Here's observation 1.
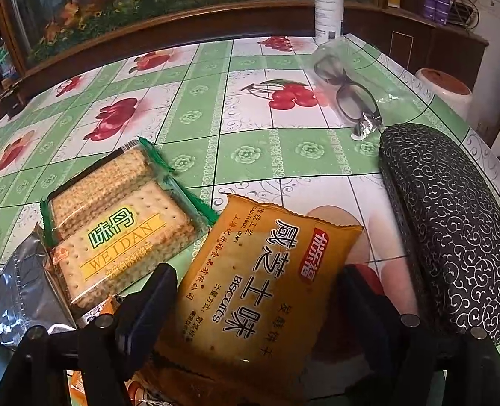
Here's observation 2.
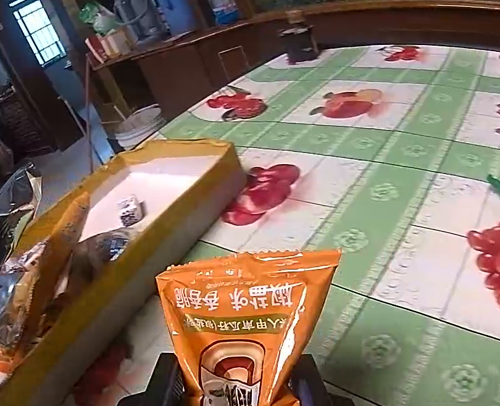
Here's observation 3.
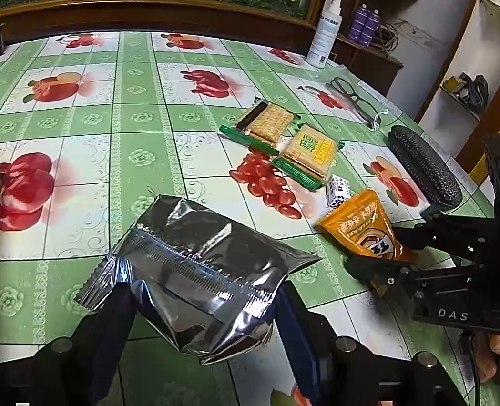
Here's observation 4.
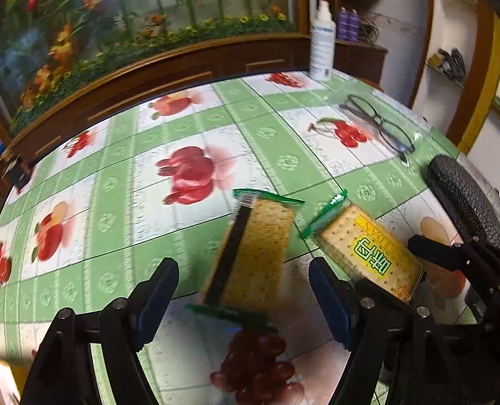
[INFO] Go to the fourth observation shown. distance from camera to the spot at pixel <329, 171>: 20.7cm
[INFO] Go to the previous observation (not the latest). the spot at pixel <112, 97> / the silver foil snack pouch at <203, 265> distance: 27.5cm
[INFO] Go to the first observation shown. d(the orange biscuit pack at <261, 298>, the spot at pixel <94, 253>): 9.7cm
